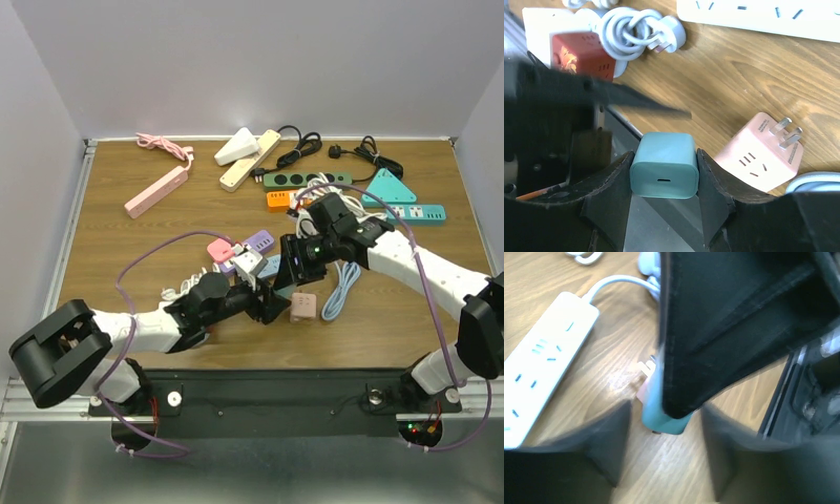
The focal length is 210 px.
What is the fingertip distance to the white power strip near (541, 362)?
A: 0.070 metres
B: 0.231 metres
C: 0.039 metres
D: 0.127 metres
D

